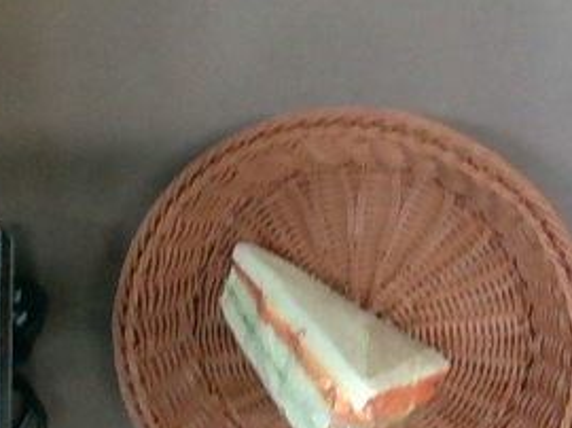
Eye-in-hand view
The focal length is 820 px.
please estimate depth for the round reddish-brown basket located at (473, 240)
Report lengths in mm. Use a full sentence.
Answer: From the viewpoint of this photo, the round reddish-brown basket located at (473, 240) is 500 millimeters away.
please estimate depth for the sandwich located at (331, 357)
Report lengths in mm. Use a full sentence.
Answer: From the viewpoint of this photo, the sandwich located at (331, 357) is 434 millimeters away.
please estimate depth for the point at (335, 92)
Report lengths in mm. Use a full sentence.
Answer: From the viewpoint of this photo, the point at (335, 92) is 517 millimeters away.
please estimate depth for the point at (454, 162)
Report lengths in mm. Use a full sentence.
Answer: From the viewpoint of this photo, the point at (454, 162) is 450 millimeters away.
